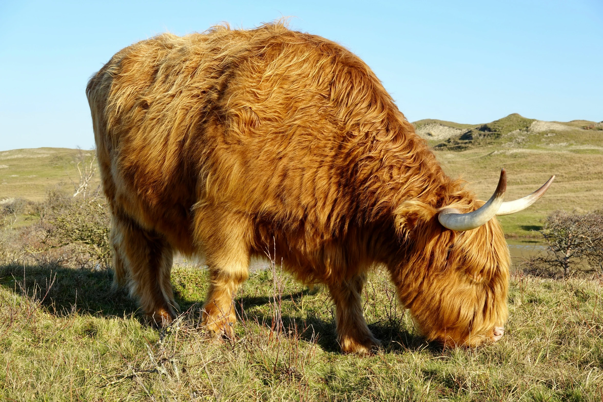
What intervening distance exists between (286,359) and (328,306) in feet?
5.55

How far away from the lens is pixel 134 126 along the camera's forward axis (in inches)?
163

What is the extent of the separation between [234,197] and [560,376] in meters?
2.43

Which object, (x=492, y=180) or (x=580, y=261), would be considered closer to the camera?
(x=580, y=261)

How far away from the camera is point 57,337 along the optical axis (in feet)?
12.2

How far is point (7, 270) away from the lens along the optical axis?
18.7 ft

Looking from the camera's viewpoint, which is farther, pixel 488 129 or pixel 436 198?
pixel 488 129

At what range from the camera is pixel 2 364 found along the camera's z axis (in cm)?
310

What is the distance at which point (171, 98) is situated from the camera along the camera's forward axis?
391 centimetres

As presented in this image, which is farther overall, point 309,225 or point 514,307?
point 514,307

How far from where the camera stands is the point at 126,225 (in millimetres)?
4691

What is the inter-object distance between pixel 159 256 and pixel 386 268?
2434 millimetres

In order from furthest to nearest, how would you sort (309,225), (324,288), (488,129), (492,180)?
(488,129) → (492,180) → (324,288) → (309,225)

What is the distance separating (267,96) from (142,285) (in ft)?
7.91

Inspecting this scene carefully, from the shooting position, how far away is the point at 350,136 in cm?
328

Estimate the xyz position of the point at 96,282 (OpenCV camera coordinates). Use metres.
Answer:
(-2.51, 1.00, 5.52)

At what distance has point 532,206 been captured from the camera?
112ft

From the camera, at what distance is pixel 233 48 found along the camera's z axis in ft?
12.8

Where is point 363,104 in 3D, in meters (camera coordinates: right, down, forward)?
(0.46, -0.72, 3.36)

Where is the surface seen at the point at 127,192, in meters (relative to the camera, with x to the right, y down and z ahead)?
(-1.64, -0.08, 4.27)

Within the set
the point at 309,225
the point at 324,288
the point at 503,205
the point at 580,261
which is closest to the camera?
the point at 503,205

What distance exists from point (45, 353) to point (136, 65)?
272cm

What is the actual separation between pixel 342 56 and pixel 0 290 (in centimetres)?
422
